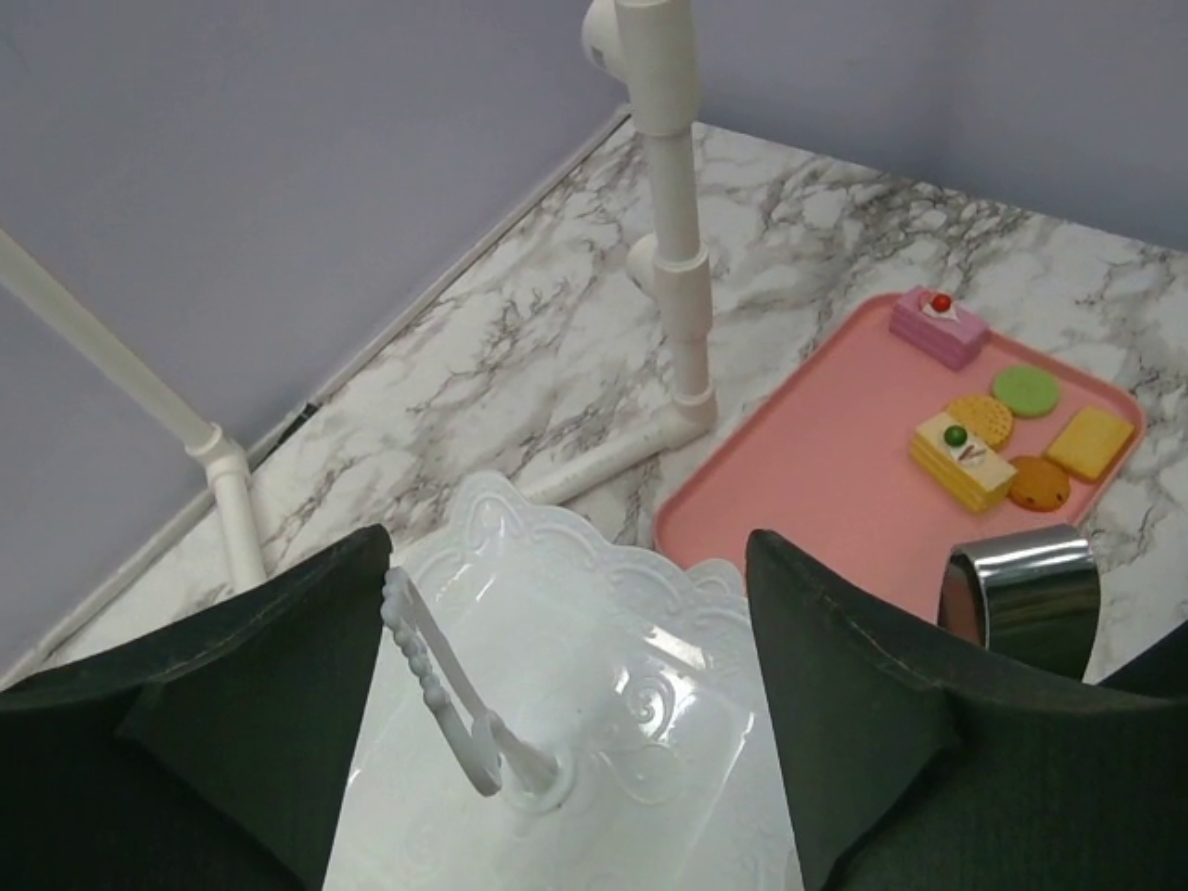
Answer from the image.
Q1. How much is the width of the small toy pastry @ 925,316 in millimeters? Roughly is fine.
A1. about 40 millimeters

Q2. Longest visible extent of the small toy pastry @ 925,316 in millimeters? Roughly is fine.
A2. about 70 millimeters

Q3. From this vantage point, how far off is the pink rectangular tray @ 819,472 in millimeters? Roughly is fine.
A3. about 532 millimeters

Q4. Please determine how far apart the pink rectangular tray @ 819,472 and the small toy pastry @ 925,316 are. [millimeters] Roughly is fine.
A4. about 149 millimeters

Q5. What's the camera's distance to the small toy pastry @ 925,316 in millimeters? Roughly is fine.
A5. about 552 millimeters

